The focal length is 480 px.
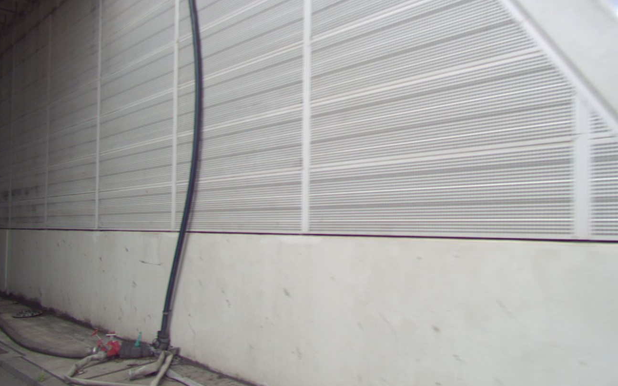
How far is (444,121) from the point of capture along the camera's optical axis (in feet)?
9.54

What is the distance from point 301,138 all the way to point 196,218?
162 centimetres

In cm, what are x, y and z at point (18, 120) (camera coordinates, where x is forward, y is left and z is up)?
(902, 532, 129)

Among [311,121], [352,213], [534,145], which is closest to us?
[534,145]

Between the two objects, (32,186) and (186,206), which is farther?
(32,186)

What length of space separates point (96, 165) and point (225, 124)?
2932 mm

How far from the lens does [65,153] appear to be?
288 inches

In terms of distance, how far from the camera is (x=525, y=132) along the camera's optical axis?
2.57 metres

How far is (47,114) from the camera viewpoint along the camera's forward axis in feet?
25.9

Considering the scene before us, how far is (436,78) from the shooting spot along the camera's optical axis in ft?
9.76

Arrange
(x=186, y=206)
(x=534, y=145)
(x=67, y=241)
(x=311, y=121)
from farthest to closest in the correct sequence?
(x=67, y=241) → (x=186, y=206) → (x=311, y=121) → (x=534, y=145)

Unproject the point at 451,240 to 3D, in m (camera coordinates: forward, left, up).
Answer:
(2.84, -0.87, -0.28)

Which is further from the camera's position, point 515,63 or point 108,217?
point 108,217

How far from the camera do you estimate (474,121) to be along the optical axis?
2.78 m

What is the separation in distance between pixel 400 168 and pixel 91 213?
16.3ft

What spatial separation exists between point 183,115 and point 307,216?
206cm

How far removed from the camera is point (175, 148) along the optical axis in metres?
5.06

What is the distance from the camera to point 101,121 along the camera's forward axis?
21.0 ft

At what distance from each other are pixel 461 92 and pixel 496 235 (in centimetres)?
86

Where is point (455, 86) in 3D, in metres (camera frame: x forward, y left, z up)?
(2.87, -0.89, 0.63)

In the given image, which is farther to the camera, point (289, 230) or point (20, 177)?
point (20, 177)

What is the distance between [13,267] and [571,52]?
9662 millimetres

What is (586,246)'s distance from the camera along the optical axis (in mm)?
2322
